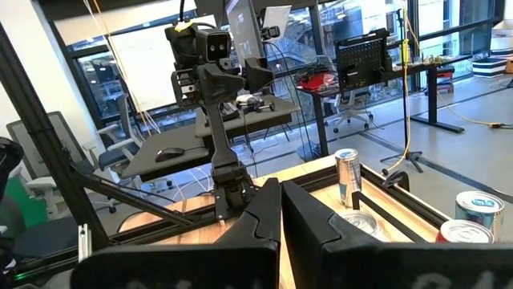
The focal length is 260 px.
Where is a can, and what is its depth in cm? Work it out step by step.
Location: (346, 155)
Edges: (338, 179), (360, 176)
Size in the image = √((360 - 338)² + (179 - 176)²) = 22 px
True size ≈ 4.9 cm
Distance = focal length · true size / size in the image = 260 · 4.9 / 22 = 57.9 cm
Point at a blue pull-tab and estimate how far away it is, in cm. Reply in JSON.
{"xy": [483, 203], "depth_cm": 36.4}
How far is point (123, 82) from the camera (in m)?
3.06
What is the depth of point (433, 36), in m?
4.03
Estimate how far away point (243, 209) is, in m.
0.70
